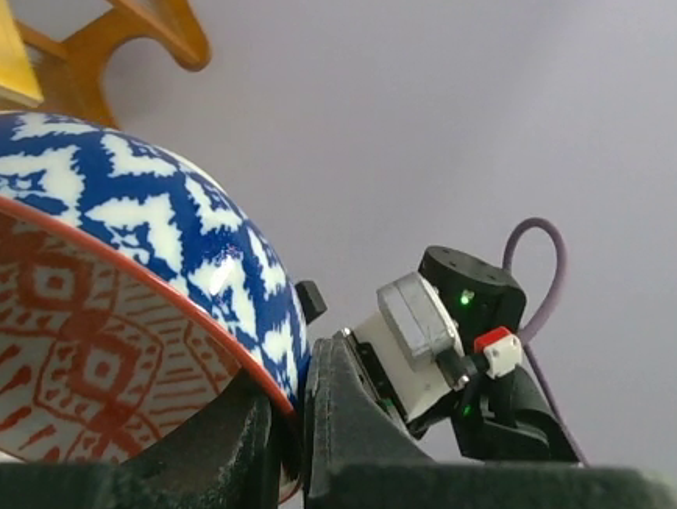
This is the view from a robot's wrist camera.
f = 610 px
**Question:** Which is further off, the spot at 552,427 or the spot at 141,238?
**Answer:** The spot at 552,427.

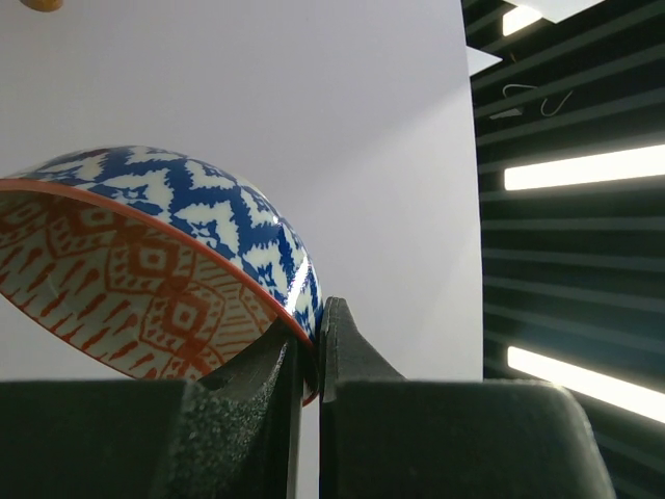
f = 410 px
**Question:** Which is further off, the spot at 188,143 or the spot at 512,225?
**Answer:** The spot at 512,225.

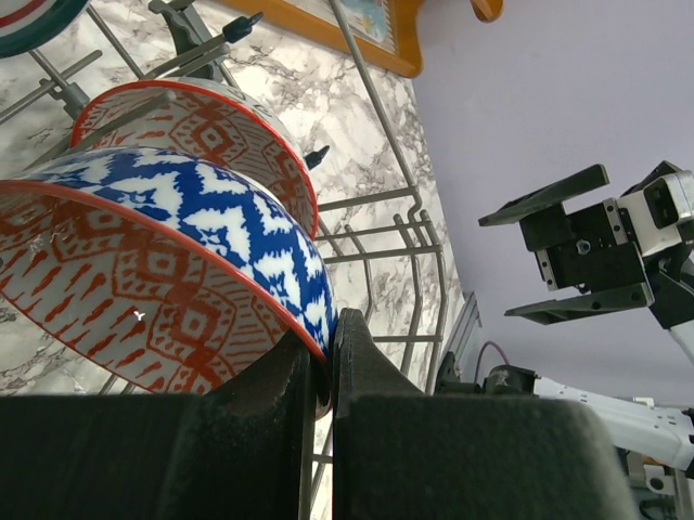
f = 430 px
**Question:** Which is further off, the spot at 348,125 or the spot at 208,324?
**Answer:** The spot at 348,125.

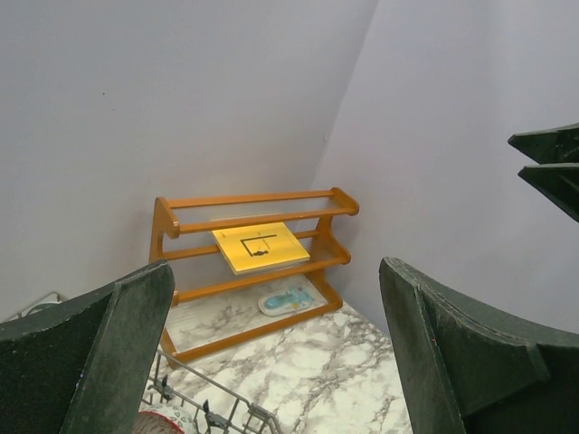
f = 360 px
**Question:** Which is further off, the spot at 415,99 or the spot at 123,92?
**Answer:** The spot at 415,99.

